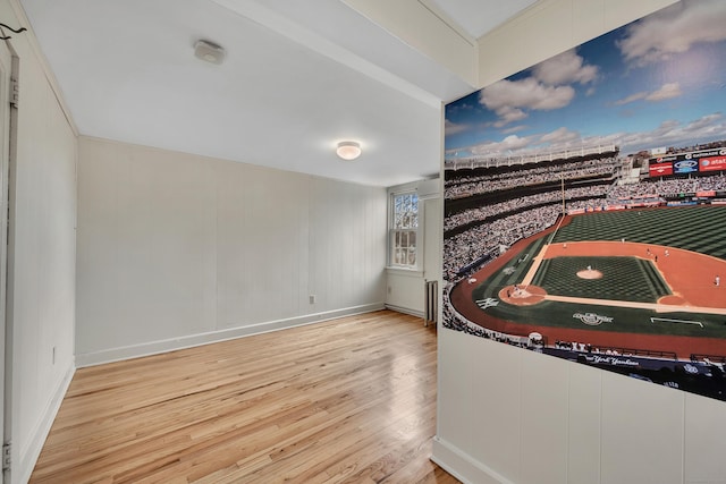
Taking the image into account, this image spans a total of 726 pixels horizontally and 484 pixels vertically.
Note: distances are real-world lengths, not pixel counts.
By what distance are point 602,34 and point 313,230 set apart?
4037 mm

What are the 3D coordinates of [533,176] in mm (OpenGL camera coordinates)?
(827, 319, -1410)

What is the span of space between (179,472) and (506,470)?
179 centimetres

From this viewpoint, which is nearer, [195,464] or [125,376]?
[195,464]

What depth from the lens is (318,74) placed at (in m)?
1.91

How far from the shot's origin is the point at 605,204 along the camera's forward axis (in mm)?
1183

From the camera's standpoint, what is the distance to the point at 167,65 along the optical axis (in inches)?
72.2

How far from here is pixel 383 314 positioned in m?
5.29

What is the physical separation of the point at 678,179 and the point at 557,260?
0.48 meters

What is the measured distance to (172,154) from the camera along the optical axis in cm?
351

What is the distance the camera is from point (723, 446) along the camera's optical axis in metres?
0.92

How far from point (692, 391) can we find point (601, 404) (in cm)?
28

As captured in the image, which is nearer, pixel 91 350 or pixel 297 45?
pixel 297 45

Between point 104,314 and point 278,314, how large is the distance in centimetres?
197

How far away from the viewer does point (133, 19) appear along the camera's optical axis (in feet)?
4.81

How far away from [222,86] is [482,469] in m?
2.88

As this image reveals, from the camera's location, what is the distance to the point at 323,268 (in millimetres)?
4863

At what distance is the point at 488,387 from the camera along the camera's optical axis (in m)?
1.53

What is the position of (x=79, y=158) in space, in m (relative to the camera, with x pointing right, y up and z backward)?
(-2.92, 0.86, -3.00)

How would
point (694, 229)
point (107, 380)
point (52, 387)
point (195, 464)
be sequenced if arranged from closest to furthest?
point (694, 229), point (195, 464), point (52, 387), point (107, 380)

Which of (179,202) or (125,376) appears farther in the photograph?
(179,202)

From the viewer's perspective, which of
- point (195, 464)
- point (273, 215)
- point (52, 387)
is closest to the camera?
point (195, 464)

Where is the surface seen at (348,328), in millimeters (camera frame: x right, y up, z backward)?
(-218, -1324, -4469)
